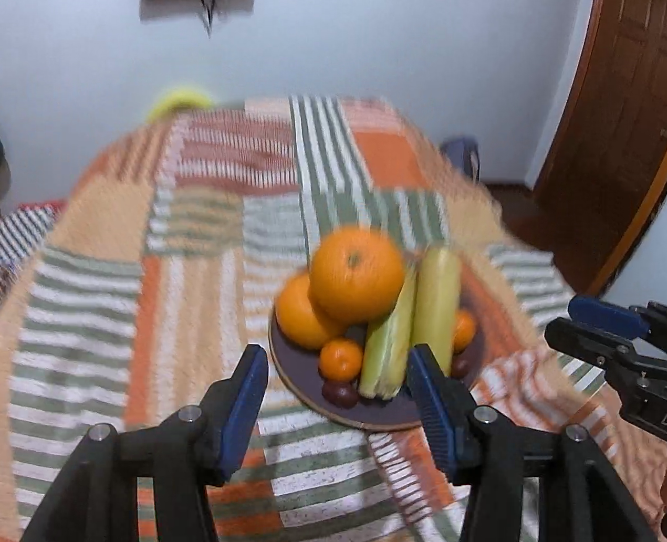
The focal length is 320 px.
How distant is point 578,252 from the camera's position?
63.12 inches

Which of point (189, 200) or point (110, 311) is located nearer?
point (110, 311)

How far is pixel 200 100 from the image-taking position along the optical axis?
1010 mm

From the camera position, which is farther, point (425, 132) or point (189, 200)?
point (425, 132)

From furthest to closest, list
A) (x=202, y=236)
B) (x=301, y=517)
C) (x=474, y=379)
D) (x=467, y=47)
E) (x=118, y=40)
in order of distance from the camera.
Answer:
(x=467, y=47), (x=118, y=40), (x=202, y=236), (x=474, y=379), (x=301, y=517)

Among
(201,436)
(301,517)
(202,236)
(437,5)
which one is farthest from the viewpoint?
(437,5)

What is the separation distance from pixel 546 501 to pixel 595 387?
30.9cm

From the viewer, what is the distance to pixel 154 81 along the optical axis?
89.8 cm

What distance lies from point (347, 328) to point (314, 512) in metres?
0.145

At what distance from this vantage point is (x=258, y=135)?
1.556 ft

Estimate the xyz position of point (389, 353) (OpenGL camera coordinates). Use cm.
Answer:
(4.1, -6.0, -22.8)

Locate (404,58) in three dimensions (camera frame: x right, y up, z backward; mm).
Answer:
(301, 913, -1148)

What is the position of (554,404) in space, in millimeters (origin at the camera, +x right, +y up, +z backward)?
(208, -126, -233)

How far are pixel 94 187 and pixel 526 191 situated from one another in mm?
2376

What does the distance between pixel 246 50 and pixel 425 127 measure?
3.015 feet

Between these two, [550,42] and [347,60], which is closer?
[347,60]

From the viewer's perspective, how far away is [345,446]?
207 millimetres

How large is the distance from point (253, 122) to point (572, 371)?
572 millimetres

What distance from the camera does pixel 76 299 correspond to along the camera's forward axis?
23.9cm

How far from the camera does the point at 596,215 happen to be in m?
1.446

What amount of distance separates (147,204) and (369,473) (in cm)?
36.9

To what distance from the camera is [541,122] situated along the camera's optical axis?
1624mm

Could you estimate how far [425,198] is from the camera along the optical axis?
1.523ft
